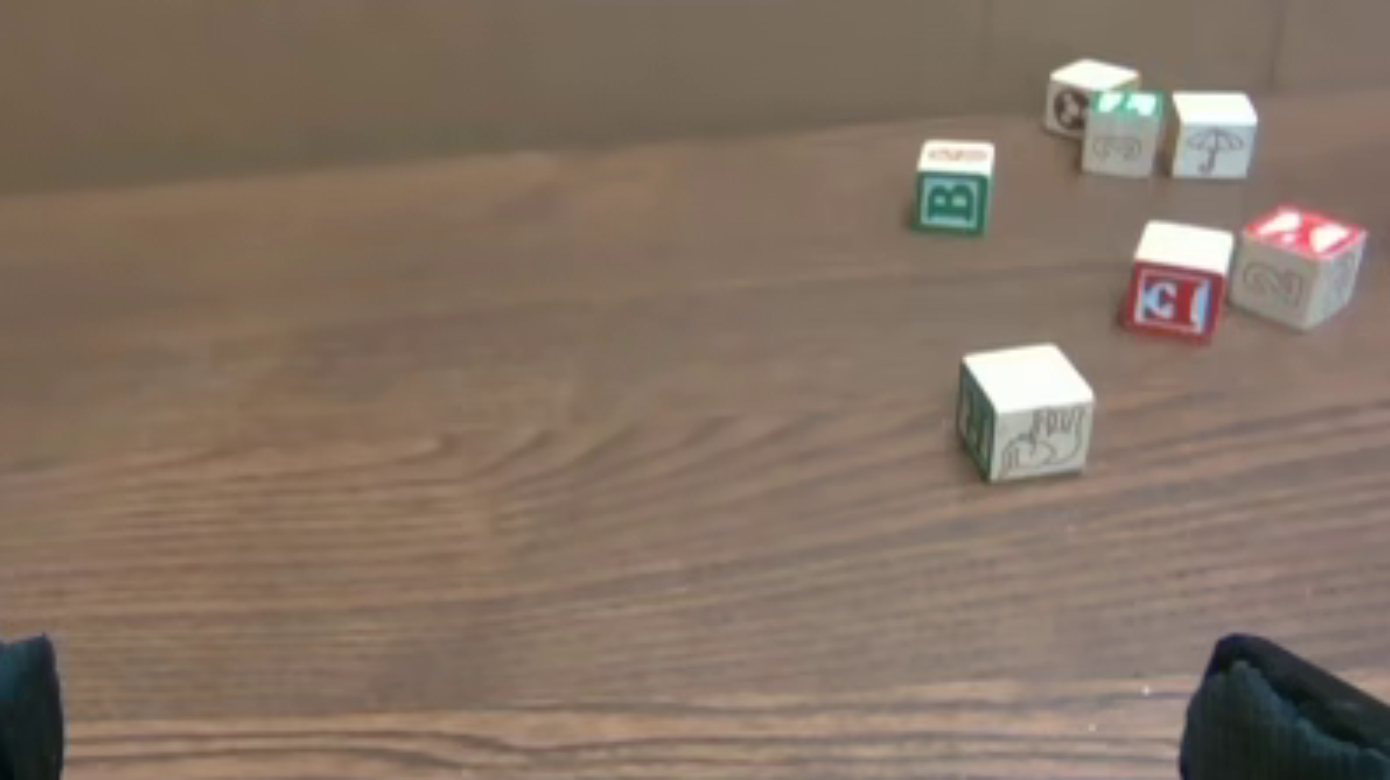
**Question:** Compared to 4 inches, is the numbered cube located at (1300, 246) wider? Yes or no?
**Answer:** No

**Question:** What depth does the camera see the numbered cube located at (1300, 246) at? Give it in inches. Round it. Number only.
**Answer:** 16

